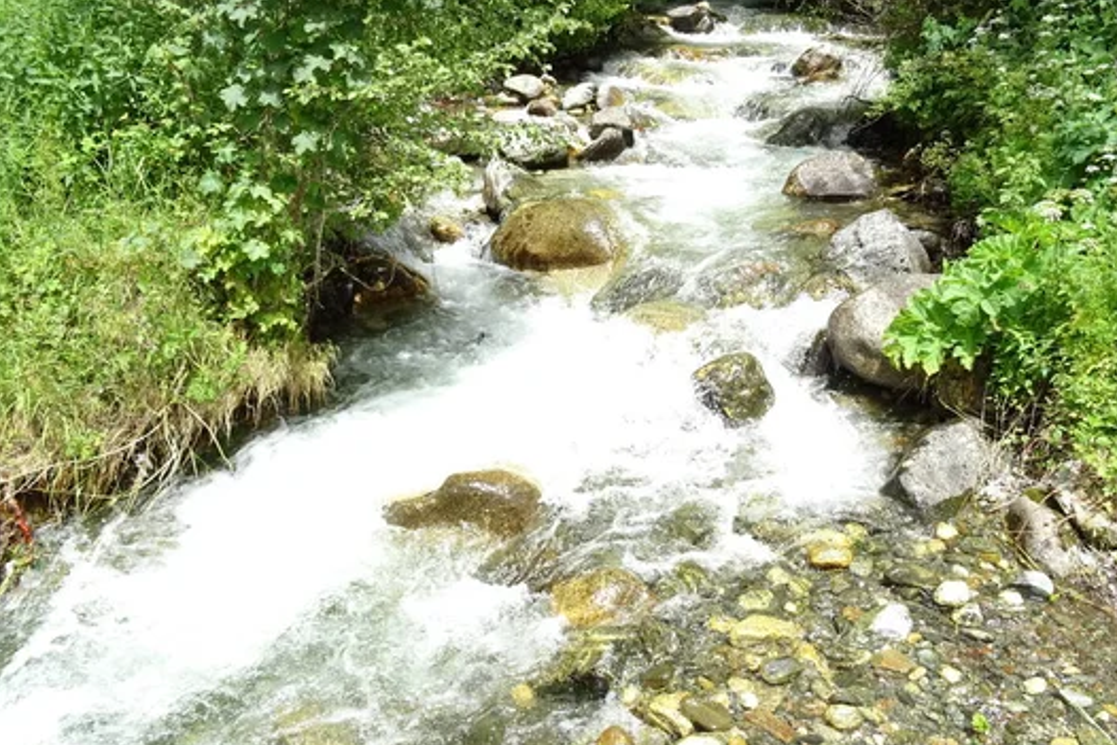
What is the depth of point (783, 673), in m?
3.939
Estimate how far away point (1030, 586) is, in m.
4.301
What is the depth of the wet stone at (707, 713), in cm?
372.3
